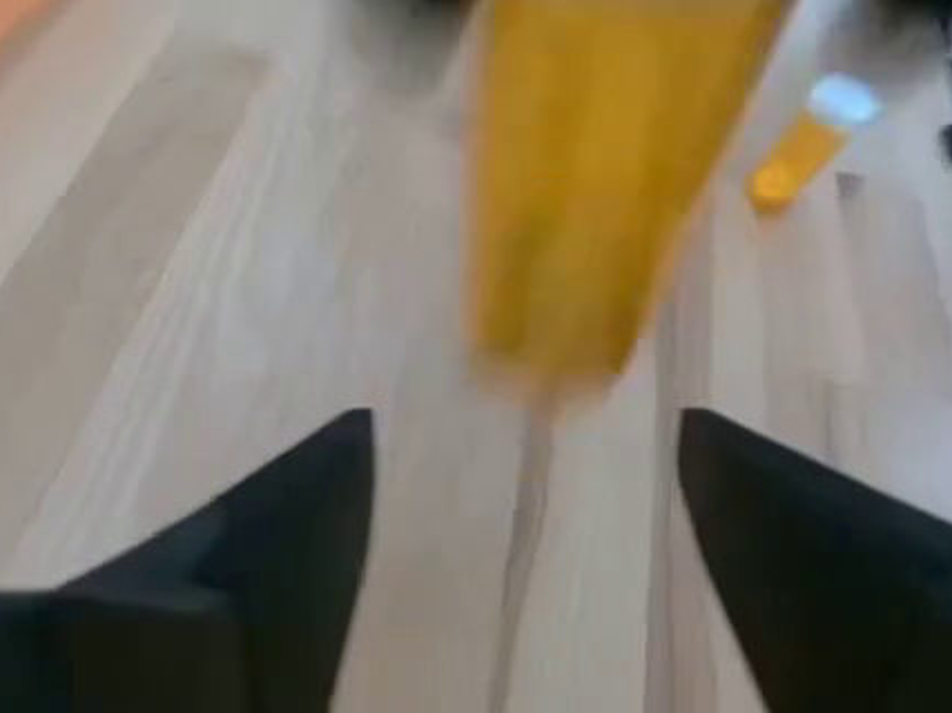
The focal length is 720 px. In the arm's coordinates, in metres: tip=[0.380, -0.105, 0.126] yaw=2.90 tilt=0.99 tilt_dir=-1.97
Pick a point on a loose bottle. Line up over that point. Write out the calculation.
Loose bottle: pixel (794, 143)
Going straight down, the gripper lands at: (401, 630)
Gap right in the image: about 0.157 m
Gap up in the image: about 0.199 m
Image right, in the arm's axes = (cos(yaw), sin(yaw)) = (cos(2.90), sin(2.90)) = (-0.971, 0.239)
Image up, in the arm's axes = (-sin(yaw), cos(yaw)) = (-0.239, -0.971)
Move = gap right * image right + gap up * image up = 0.157 * (-0.971, 0.239) + 0.199 * (-0.239, -0.971) = (-0.200, -0.156) m
Goal = tip + move = (0.380, -0.105) + (-0.200, -0.156) = (0.180, -0.261) m
Length of the move = sqrt((-0.200)^2 + (-0.156)^2) = 0.254 m
Lined up before the move (within 0.02 m)? 0.254 >= 0.02, so no
